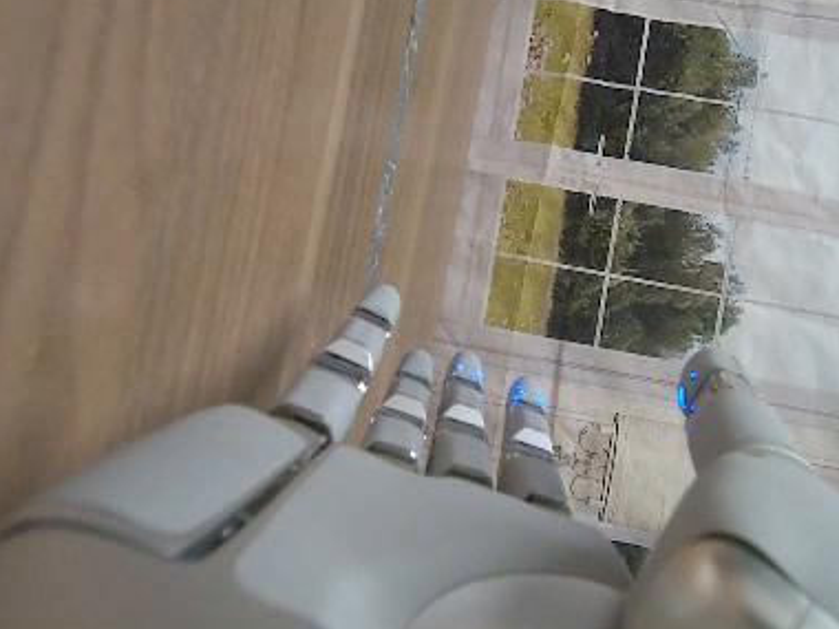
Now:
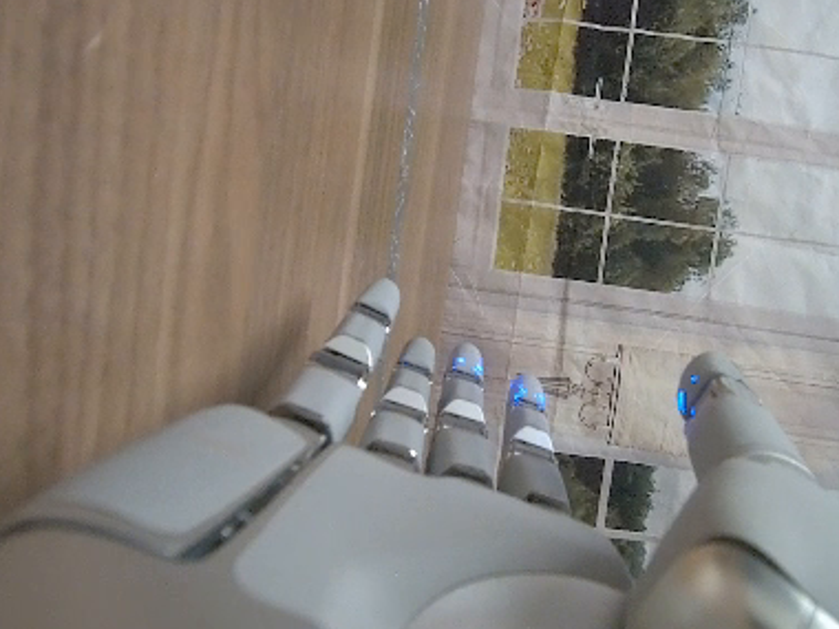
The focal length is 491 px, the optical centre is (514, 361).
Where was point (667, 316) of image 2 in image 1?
[668, 385]
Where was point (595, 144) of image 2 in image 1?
[595, 201]
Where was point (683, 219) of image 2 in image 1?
[686, 283]
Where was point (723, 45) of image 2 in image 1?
[731, 107]
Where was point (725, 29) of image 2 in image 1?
[733, 92]
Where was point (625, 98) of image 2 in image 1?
[629, 156]
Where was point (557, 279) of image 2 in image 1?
[551, 339]
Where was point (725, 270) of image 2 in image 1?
[730, 338]
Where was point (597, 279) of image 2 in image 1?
[593, 341]
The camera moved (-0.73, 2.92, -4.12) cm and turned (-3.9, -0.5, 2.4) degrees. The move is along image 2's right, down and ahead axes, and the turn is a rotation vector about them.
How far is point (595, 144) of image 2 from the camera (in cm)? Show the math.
In image 1: (595, 201)
Lens distortion: small, but non-square pixels can throw off triangulation
Estimated depth ~ 56.7 cm
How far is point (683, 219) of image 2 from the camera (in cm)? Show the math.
In image 1: (686, 283)
Lens distortion: small, but non-square pixels can throw off triangulation
Estimated depth ~ 57.1 cm
